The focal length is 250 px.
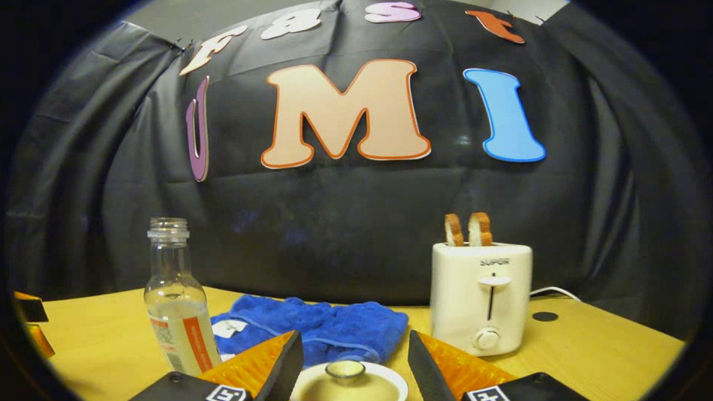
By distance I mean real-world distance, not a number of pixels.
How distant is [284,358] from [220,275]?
1.954ft

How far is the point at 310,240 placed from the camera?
0.526m

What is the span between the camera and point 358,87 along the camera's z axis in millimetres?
525

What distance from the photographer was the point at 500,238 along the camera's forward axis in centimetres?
45.1

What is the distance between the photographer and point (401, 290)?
496 millimetres

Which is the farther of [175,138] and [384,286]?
[175,138]

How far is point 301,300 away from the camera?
1.611 feet

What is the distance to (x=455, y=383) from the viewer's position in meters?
0.067

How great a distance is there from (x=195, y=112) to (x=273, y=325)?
2.181 ft

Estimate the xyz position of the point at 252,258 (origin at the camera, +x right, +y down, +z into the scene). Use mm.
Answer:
(-265, 160, 546)

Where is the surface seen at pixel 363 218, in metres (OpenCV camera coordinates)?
(0.014, 0.043, 0.508)

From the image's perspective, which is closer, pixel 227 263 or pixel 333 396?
pixel 333 396

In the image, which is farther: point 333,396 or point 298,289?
point 298,289

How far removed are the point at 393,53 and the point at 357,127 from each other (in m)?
0.303

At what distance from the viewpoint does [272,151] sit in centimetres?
52.0

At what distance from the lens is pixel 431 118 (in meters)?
0.506

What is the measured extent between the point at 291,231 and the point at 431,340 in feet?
1.510
